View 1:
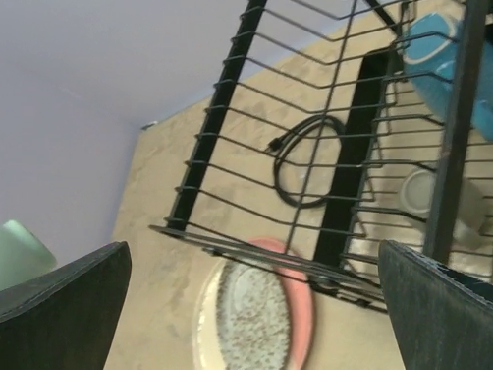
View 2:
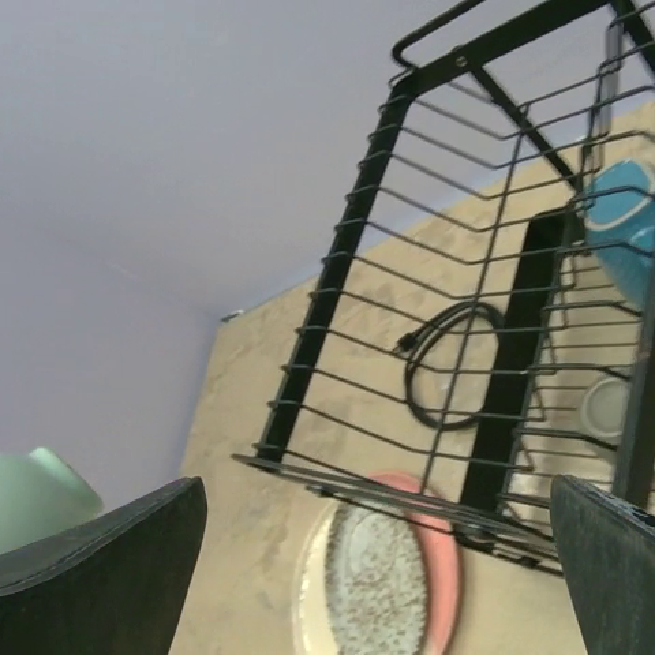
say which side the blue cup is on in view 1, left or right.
Right
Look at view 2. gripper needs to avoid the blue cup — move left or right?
Left
